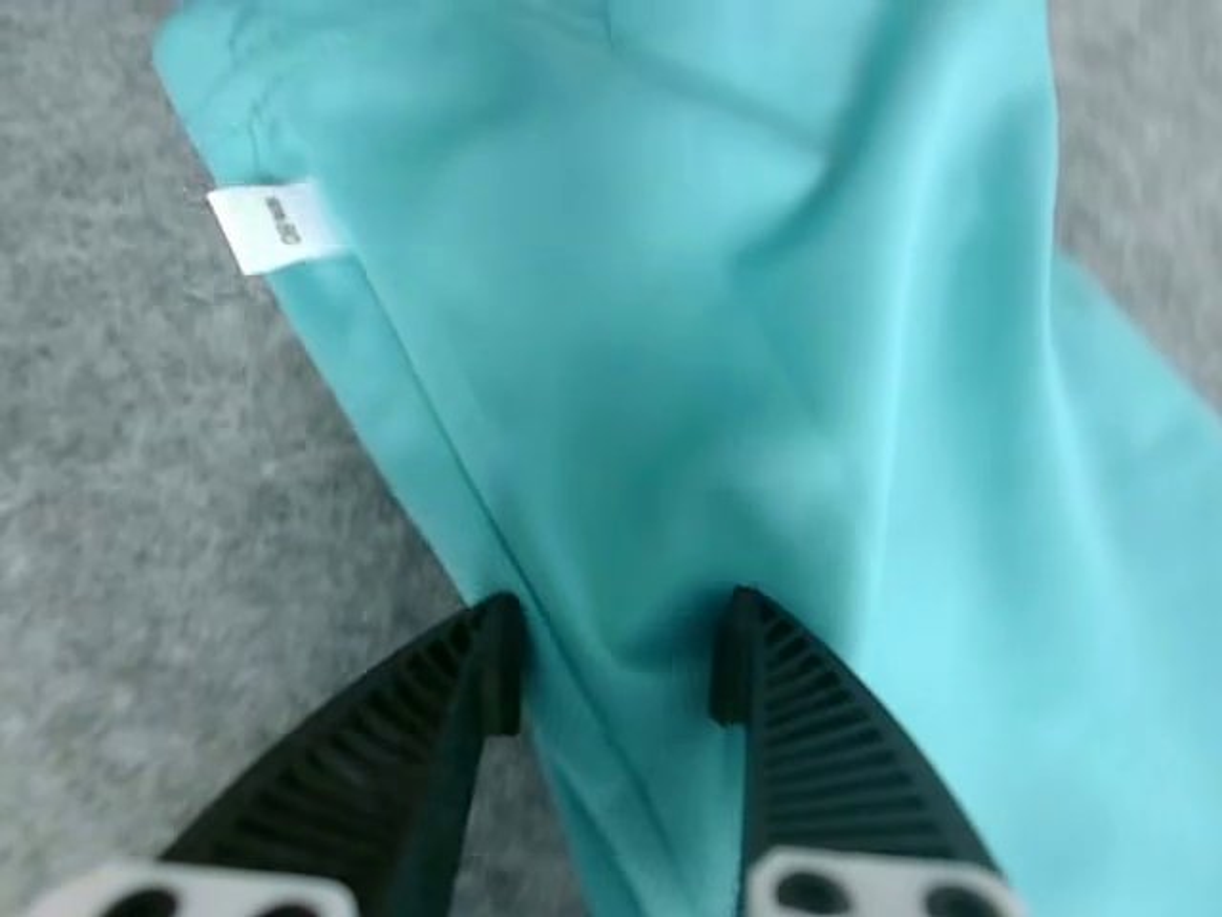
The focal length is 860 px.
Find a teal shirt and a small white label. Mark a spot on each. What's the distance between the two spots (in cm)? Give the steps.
Teal shirt: at (701, 306), depth ≈ 14.4 cm
Small white label: at (273, 224), depth ≈ 13.9 cm
Difference across the image ≈ 7.0 cm
Depth difference = 14.4 - 13.9 = 0.5 cm
Distance = √(difference across the image² + depth difference²) = √(7.0² + 0.5²) = 7.0 cm
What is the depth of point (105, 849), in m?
0.123
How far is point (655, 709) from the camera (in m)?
0.127
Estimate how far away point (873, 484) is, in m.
0.139
